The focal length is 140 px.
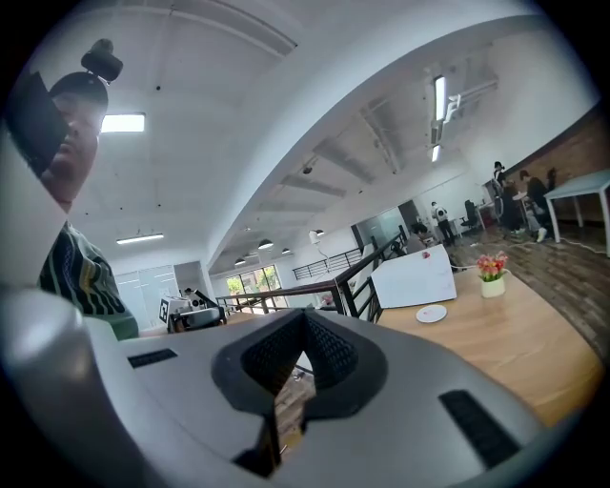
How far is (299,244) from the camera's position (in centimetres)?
826.0

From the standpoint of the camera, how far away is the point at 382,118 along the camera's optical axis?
2.331m

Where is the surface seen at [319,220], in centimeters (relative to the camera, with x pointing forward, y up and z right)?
(791.9, 114.3, 76.8)

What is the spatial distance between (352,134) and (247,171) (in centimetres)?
267.5

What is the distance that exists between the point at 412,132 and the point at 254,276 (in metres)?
8.285

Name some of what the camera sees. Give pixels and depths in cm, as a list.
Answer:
- plate (432, 314): 51.8 cm

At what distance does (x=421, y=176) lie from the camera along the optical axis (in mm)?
4558

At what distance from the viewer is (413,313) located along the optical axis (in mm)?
629

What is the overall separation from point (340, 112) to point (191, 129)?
93.93 inches

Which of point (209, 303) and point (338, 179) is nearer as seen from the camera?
point (209, 303)

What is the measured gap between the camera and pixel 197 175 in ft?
8.601

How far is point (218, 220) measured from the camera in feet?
9.209

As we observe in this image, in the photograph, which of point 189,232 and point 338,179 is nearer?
point 189,232

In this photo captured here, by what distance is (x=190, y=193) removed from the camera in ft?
9.953

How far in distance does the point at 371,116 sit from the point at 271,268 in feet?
23.850

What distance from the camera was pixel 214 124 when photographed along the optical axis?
1.718m

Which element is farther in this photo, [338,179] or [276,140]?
[338,179]

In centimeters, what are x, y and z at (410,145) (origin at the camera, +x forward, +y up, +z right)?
(342.8, 301.0, 327.4)
